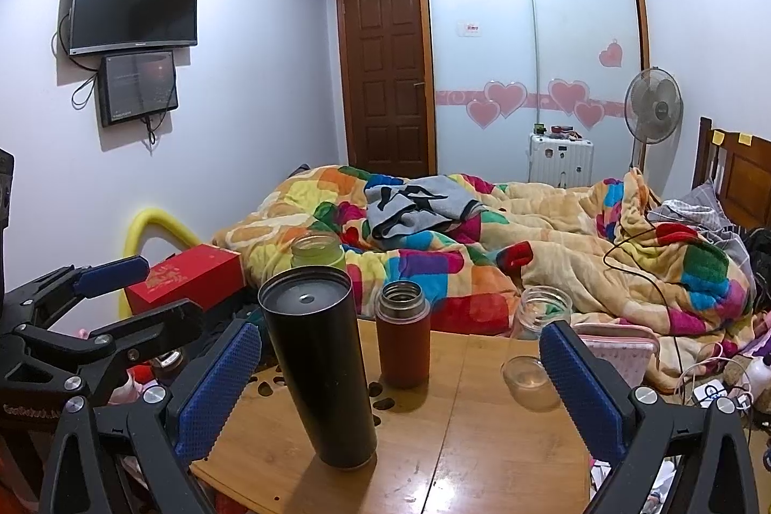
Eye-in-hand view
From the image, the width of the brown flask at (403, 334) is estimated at 5.8 cm.
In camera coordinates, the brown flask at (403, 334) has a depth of 34.1 cm.
